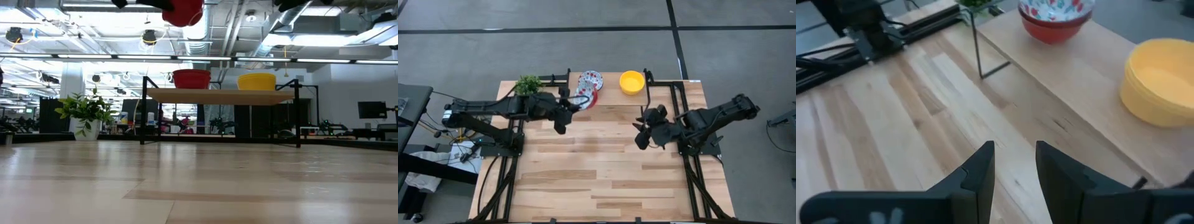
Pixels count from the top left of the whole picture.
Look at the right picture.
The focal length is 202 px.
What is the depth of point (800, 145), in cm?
43.9
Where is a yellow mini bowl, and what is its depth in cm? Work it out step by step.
Position in the image: (1163, 81)
Edge pixels: (1156, 39), (1156, 126)
Apparent span = 126 − 39 = 87 px
Real span ≈ 11.9 cm
Distance from the camera = focal length × real span / apparent span = 202 × 11.9 / 87 = 27.6 cm
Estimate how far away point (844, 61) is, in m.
0.560
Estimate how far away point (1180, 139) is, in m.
0.251
